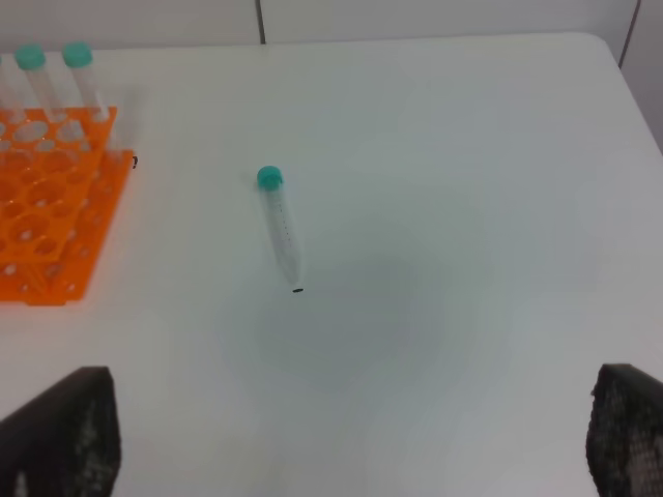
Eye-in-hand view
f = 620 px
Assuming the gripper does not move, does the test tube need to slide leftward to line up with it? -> no
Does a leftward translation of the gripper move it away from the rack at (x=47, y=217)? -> no
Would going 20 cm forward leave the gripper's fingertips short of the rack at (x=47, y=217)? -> yes
